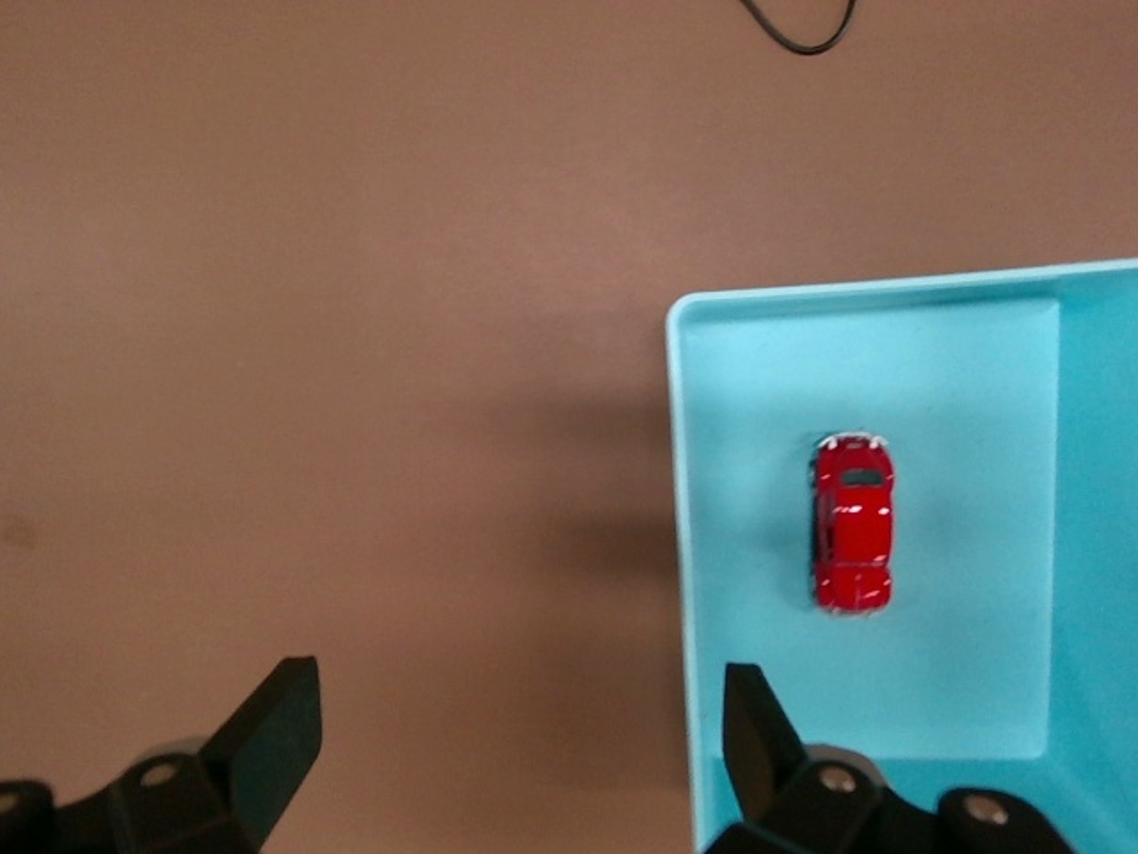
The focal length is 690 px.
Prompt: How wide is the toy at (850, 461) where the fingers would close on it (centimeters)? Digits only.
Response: 4

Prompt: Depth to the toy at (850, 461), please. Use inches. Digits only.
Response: 16

